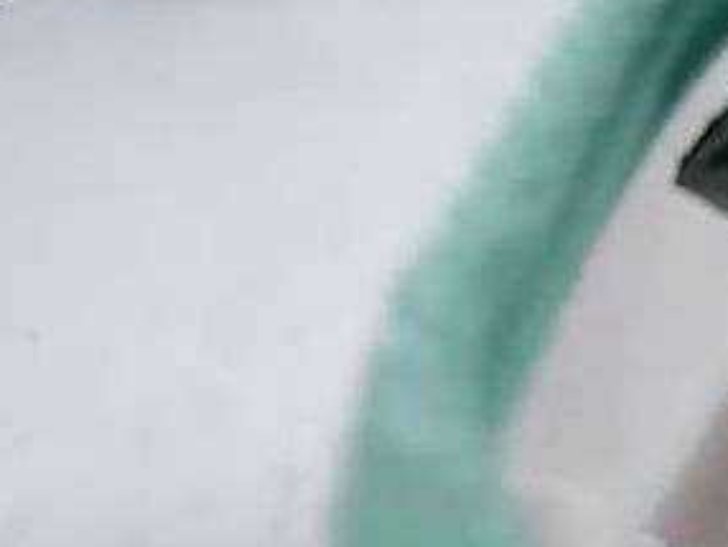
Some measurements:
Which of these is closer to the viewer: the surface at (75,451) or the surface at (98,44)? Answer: surface at (75,451)
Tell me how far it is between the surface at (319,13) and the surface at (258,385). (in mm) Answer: 184
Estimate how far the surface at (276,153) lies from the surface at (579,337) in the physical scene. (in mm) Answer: 129
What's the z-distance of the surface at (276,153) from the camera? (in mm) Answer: 391
